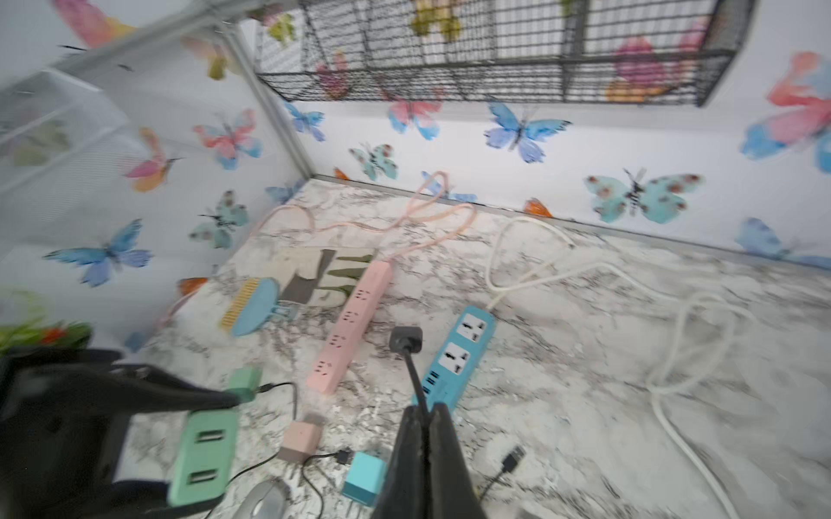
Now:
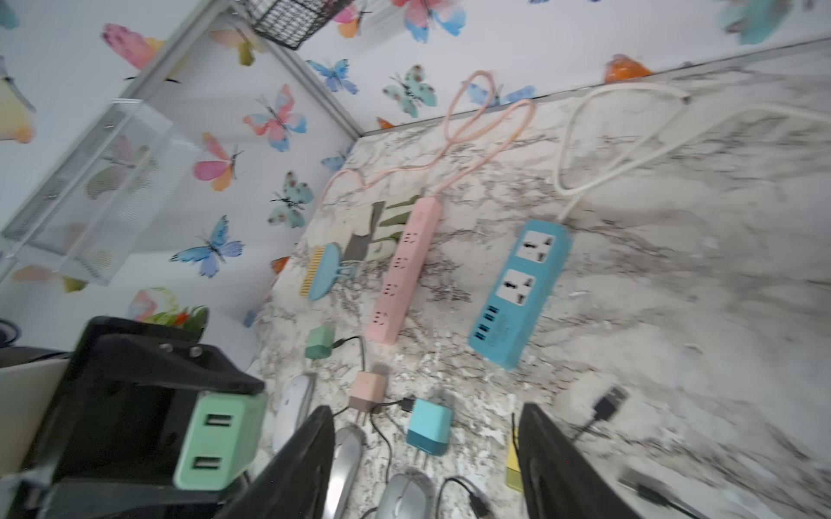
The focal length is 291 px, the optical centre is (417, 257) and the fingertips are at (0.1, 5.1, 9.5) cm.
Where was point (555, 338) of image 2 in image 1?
[478, 404]
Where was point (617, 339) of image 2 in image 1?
[520, 409]
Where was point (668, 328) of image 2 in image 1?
[552, 404]
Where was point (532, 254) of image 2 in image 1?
[468, 333]
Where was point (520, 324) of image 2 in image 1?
[455, 389]
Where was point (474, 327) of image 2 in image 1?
[417, 388]
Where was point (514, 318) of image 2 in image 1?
[452, 384]
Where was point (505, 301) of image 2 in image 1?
[445, 369]
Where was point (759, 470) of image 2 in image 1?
[596, 506]
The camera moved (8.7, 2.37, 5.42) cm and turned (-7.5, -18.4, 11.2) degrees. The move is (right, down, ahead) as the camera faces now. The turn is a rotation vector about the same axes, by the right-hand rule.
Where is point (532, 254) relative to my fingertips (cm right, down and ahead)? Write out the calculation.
Same point in image 1: (468, 333)
Lens distortion: small
With the camera's turn undone = (468, 333) rotated by (7.5, 18.4, -11.2) degrees = (583, 278)
Parallax in x = 583 - 532 = 51 px
Pixels from centre = 583 - 417 = 166 px
Depth = (focal length * move right - pixels from centre * move ahead) / parallax = (291 * 8.7 - 166 * 5.42) / 51 = (2531.7 - 899.72) / 51 = 1631.98 / 51 = 32.0 cm
Right of the camera = (x - centre x) * depth / focal length = (532 - 417) * 32.0 / 291 = 12.6 cm
Down from the camera = (y - centre y) * depth / focal length = (254 - 257) * 32.0 / 291 = -0.3 cm
From the fingertips = (right, down, depth) - fingertips = (12.6, -0.3, 32.0) - (0.1, 5.1, 9.5) = (12.5, -5.4, 22.5) cm
If I closed now, would that point be between the fingertips? no
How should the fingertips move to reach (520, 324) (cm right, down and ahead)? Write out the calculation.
Same point in image 1: (455, 389)
Lens distortion: small
With the camera's turn undone = (455, 389) rotated by (7.5, 18.4, -11.2) degrees = (577, 338)
Parallax in x = 577 - 520 = 57 px
Pixels from centre = 577 - 417 = 160 px
Depth = (focal length * move right - pixels from centre * move ahead) / parallax = (291 * 8.7 - 160 * 5.42) / 57 = (2531.7 - 867.2) / 57 = 1664.5 / 57 = 29.2 cm
Right of the camera: about 10.3 cm
Down from the camera: about 6.2 cm
From the fingertips = (right, down, depth) - fingertips = (10.3, 6.2, 29.2) - (0.1, 5.1, 9.5) = (10.2, 1.1, 19.7) cm
If I closed now, would that point be between the fingertips? no
